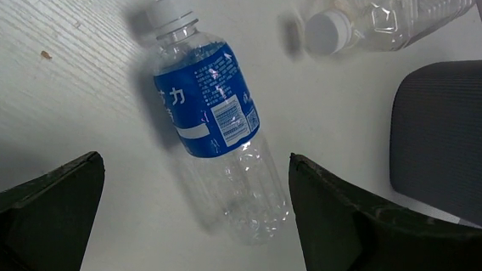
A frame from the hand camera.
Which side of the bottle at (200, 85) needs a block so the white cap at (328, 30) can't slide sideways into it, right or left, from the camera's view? right
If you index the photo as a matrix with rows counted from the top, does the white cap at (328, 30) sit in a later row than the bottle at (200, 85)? no
